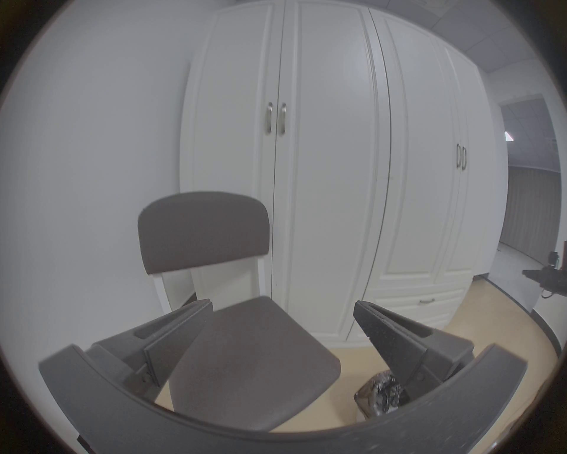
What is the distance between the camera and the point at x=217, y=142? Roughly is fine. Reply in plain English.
The depth is 19 inches.
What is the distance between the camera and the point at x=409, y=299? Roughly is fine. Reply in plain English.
The depth is 22 inches.
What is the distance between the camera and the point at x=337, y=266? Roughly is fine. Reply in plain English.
The depth is 22 inches.
